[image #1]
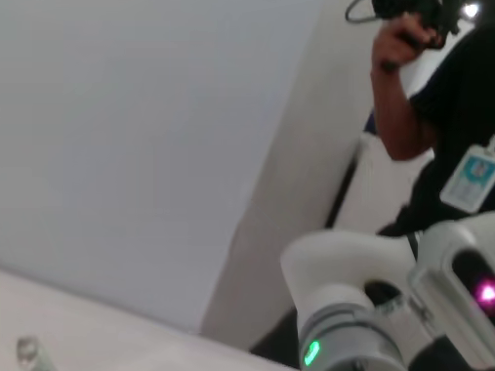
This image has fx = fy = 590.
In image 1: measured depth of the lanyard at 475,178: 36.5 in
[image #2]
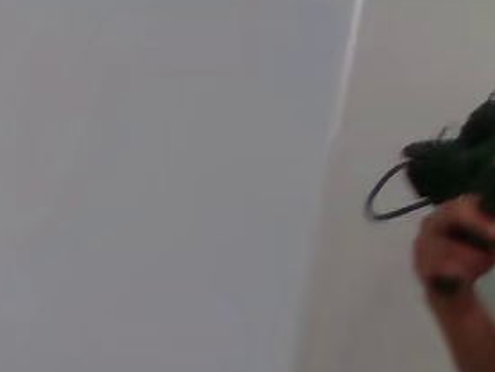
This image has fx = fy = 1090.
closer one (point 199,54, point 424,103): point 199,54
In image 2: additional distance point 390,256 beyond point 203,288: 33.3 in
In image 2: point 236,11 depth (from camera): 33.4 in
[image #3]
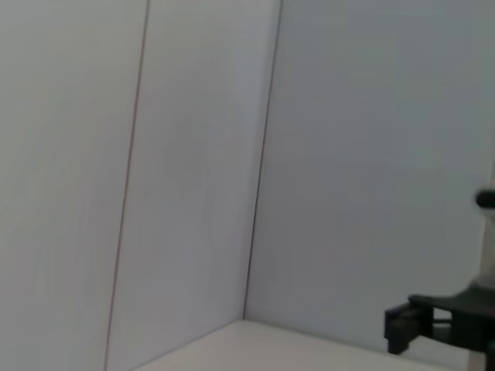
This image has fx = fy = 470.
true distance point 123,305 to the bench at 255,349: 10.1 in
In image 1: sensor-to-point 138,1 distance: 27.8 in
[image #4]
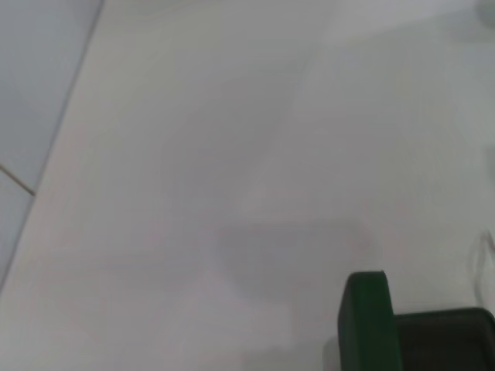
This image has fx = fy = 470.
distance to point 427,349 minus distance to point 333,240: -2.3 in
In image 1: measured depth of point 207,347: 29.1 in
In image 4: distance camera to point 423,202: 12.1 in
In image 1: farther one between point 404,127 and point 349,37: point 349,37
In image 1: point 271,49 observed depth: 28.3 in
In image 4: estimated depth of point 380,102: 14.4 in
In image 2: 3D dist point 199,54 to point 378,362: 35.3 in
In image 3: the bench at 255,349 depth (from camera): 29.2 in
